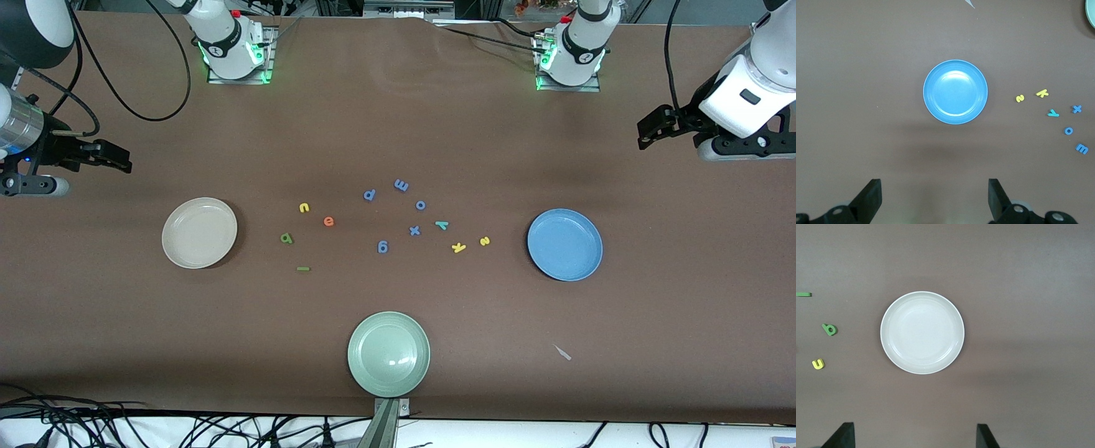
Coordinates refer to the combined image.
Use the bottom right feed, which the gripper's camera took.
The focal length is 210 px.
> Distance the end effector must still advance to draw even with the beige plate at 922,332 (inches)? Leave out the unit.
13.9
